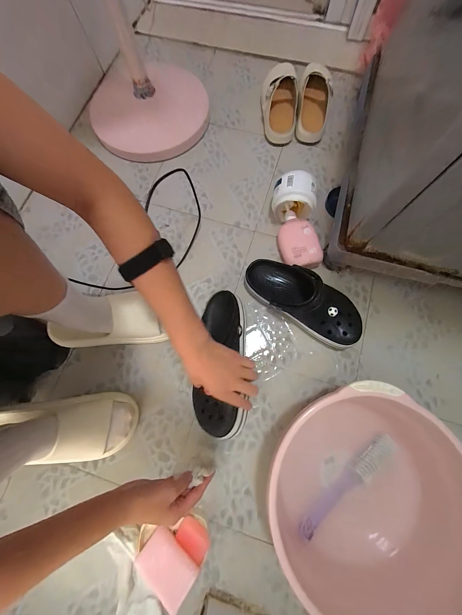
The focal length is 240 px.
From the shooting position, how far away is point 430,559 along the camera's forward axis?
429 millimetres

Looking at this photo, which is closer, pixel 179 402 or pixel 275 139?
pixel 179 402

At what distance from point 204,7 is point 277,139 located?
590 millimetres

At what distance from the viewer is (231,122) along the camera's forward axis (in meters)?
0.687

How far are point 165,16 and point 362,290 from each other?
1163mm

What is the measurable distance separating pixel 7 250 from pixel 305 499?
55.1 cm

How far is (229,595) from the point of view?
0.423 metres

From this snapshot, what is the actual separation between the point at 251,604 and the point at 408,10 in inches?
53.24

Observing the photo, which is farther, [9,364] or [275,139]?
[275,139]

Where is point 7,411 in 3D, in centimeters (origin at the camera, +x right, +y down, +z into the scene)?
(-39.3, 18.2, 43.0)

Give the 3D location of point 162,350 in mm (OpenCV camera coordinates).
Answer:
(-149, 93, 525)

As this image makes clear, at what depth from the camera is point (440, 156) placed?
0.266m

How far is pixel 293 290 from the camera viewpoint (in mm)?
513

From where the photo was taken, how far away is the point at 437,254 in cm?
41.8

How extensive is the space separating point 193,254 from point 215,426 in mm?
382

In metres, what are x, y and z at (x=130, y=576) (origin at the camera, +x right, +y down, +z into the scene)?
(-0.177, 0.476, 0.435)

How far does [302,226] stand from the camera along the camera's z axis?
0.541 meters

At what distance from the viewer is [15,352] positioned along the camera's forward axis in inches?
18.40

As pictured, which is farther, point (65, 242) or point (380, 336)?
point (65, 242)

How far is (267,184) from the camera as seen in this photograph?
2.009ft

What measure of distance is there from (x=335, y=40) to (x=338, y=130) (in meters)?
0.394
